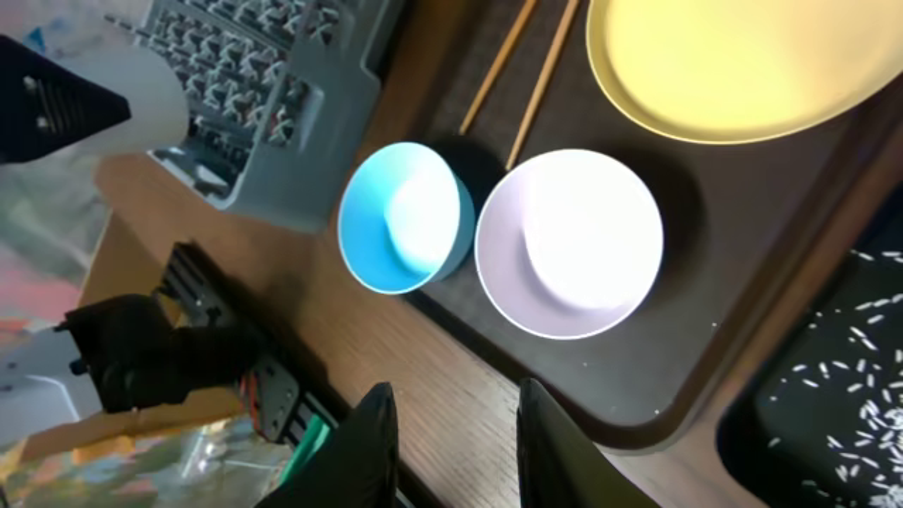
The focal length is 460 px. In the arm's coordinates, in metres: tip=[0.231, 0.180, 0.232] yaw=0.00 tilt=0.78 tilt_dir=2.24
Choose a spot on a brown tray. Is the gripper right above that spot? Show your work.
Brown tray: at (748, 196)
Where the gripper would land: (641, 354)
Offset right in the picture ≈ 0.066 m
Offset up in the picture ≈ 0.095 m
Picture right, in the arm's axes = (cos(yaw), sin(yaw)) = (cos(0.00), sin(0.00)) = (1.000, 0.000)
Picture up, in the arm's axes = (-sin(yaw), cos(yaw)) = (0.000, 1.000)
Move = offset right × picture right + offset up × picture up = 0.066 × (1.000, 0.000) + 0.095 × (0.000, 1.000) = (0.066, 0.095) m
Target = tip + move = (0.231, 0.180) + (0.066, 0.095) = (0.297, 0.275) m
Distance to move = √(0.066² + 0.095²) = 0.116 m
Lined up (within 0.02 m)? 0.116 ≥ 0.02, so no
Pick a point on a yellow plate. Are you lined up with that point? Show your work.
Yellow plate: at (723, 71)
Where the gripper would land: (641, 354)
Offset right in the picture ≈ 0.060 m
Offset up in the picture ≈ 0.178 m
Picture right, in the arm's axes = (cos(yaw), sin(yaw)) = (cos(0.00), sin(0.00)) = (1.000, 0.000)
Picture up, in the arm's axes = (-sin(yaw), cos(yaw)) = (0.000, 1.000)
Move = offset right × picture right + offset up × picture up = 0.060 × (1.000, 0.000) + 0.178 × (0.000, 1.000) = (0.060, 0.178) m
Target = tip + move = (0.231, 0.180) + (0.060, 0.178) = (0.291, 0.358) m
Distance to move = √(0.060² + 0.178²) = 0.188 m
Lined up (within 0.02 m)? 0.188 ≥ 0.02, so no
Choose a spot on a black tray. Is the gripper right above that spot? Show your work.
Black tray: at (785, 415)
Where the gripper would land: (641, 354)
Offset right in the picture ≈ 0.074 m
Offset up in the picture ≈ -0.031 m
Picture right, in the arm's axes = (cos(yaw), sin(yaw)) = (cos(0.00), sin(0.00)) = (1.000, 0.000)
Picture up, in the arm's axes = (-sin(yaw), cos(yaw)) = (0.000, 1.000)
Move = offset right × picture right + offset up × picture up = 0.074 × (1.000, 0.000) + (-0.031) × (0.000, 1.000) = (0.074, -0.031) m
Target = tip + move = (0.231, 0.180) + (0.074, -0.031) = (0.305, 0.149) m
Distance to move = √(0.074² + (-0.031)²) = 0.080 m
Lined up (within 0.02 m)? 0.080 ≥ 0.02, so no
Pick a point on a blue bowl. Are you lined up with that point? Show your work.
Blue bowl: at (405, 210)
Where the gripper would land: (641, 354)
Offset right in the picture ≈ -0.189 m
Offset up in the picture ≈ 0.117 m
Picture right, in the arm's axes = (cos(yaw), sin(yaw)) = (cos(0.00), sin(0.00)) = (1.000, 0.000)
Picture up, in the arm's axes = (-sin(yaw), cos(yaw)) = (0.000, 1.000)
Move = offset right × picture right + offset up × picture up = -0.189 × (1.000, 0.000) + 0.117 × (0.000, 1.000) = (-0.189, 0.117) m
Target = tip + move = (0.231, 0.180) + (-0.189, 0.117) = (0.042, 0.297) m
Distance to move = √((-0.189)² + 0.117²) = 0.222 m
Lined up (within 0.02 m)? 0.222 ≥ 0.02, so no
